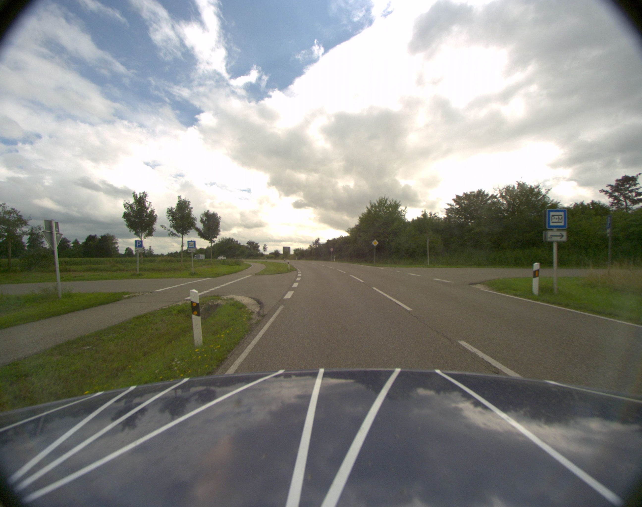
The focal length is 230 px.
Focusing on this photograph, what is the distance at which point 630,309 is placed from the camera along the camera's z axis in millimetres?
5666

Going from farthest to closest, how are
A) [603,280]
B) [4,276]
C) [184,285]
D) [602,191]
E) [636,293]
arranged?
[602,191]
[4,276]
[184,285]
[603,280]
[636,293]

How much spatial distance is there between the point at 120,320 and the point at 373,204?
32009mm

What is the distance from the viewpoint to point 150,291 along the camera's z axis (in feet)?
39.3

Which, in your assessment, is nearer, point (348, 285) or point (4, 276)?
point (348, 285)

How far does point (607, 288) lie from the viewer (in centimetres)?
778

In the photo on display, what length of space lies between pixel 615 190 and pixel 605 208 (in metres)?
5.89

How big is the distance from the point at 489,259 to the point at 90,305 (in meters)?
28.6

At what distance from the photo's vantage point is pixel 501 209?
23.7 m

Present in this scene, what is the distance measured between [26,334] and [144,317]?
7.57ft

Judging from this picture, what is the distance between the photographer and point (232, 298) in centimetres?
936

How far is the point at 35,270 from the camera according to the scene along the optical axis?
705 inches

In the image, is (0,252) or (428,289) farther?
(0,252)

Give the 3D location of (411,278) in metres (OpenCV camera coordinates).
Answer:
(5.13, 1.31, 12.99)

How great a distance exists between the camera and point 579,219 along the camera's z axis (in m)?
19.5

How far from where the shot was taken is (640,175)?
73.0 ft

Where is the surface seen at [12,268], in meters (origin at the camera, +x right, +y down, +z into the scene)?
(-23.97, 0.97, 17.44)

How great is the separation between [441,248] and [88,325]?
92.2 feet

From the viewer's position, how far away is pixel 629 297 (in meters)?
6.86

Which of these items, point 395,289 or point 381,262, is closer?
point 395,289

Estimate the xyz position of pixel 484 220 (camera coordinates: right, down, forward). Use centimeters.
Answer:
(1676, -362, 2332)

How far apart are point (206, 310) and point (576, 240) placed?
28212mm

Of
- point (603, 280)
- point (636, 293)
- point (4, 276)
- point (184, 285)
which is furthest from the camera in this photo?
point (4, 276)
